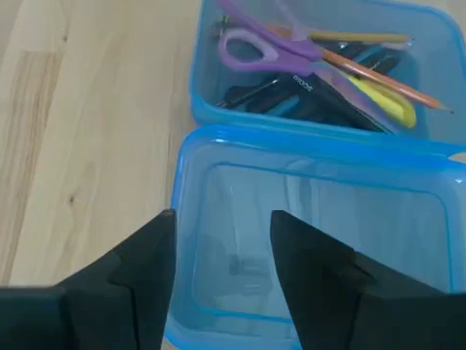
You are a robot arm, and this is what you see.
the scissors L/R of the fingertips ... right
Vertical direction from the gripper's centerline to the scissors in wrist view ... up
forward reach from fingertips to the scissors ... 0.17 m
